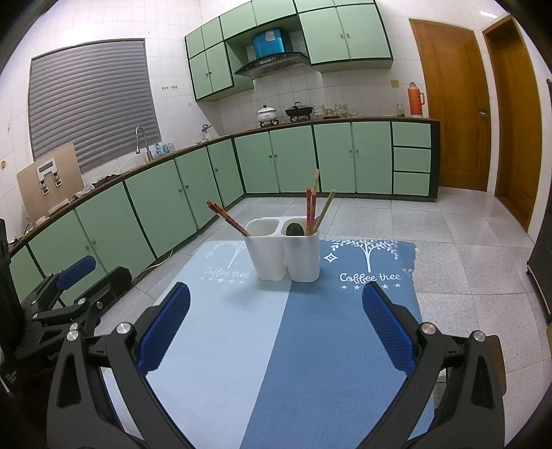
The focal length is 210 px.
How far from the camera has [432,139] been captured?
1.351m

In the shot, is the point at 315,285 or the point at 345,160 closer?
the point at 315,285

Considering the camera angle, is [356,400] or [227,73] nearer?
[356,400]

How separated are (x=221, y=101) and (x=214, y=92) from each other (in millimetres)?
498

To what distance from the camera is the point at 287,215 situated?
76.10 inches

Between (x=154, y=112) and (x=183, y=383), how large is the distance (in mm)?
2475

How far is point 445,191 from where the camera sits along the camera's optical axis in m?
1.779

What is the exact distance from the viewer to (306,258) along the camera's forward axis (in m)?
0.405

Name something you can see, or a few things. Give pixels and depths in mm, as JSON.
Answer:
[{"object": "blue mat", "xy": [262, 338], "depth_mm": 333}]

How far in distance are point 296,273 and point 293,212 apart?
5.067 feet

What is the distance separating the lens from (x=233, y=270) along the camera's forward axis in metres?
0.518

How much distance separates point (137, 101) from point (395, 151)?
8.563 ft

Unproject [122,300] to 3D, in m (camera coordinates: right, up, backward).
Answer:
(-1.148, -0.555, -1.193)

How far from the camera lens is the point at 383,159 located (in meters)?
1.676

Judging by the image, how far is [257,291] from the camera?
0.444 metres

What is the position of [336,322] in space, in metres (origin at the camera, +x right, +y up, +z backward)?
(0.107, -0.170, -0.336)

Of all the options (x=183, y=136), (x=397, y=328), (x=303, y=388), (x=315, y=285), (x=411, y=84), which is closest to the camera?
(x=397, y=328)

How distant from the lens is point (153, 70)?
161.8 centimetres
